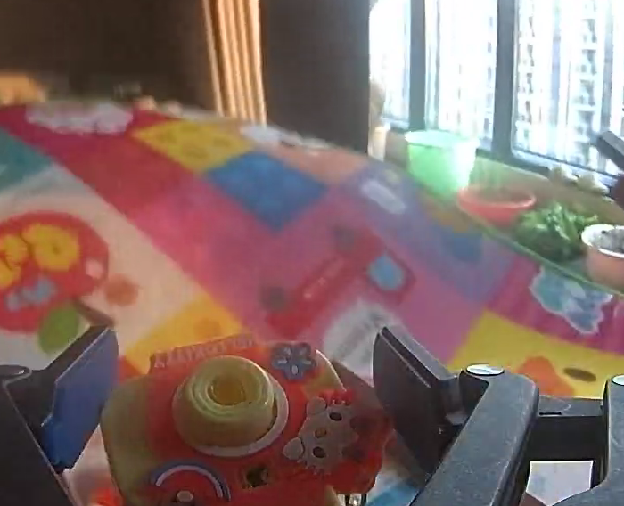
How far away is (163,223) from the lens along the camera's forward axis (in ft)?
1.917

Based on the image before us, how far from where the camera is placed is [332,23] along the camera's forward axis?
1224 millimetres

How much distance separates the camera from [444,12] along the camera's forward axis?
319.0cm

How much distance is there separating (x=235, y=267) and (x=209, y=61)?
0.564m

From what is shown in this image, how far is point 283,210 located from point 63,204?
205 mm

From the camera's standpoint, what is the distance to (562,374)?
556 mm

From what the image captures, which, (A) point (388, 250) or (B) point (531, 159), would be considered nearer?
(A) point (388, 250)

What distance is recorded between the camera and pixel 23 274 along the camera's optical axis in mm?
502

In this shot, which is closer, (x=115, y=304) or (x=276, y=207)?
(x=115, y=304)

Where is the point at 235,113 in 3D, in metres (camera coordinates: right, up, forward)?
(-0.126, 0.232, 1.090)

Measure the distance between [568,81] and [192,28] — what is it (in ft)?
7.125

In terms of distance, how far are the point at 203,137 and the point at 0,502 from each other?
0.655m

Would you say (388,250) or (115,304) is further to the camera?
(388,250)

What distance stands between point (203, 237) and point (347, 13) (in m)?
0.804

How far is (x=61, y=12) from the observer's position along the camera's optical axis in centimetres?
126.3

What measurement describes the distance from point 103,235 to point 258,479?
1.573 feet

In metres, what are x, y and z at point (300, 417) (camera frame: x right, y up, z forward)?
(-0.002, -0.029, 0.117)

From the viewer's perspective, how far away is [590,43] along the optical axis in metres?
2.564

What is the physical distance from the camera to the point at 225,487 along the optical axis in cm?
10.8

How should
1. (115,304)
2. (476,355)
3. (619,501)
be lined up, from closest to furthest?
(619,501) → (115,304) → (476,355)

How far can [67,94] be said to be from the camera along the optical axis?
1.084 meters

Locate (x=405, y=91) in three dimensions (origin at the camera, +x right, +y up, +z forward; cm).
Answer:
(51.5, 86.8, 353.7)

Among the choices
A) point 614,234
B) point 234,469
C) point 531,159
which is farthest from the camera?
point 531,159
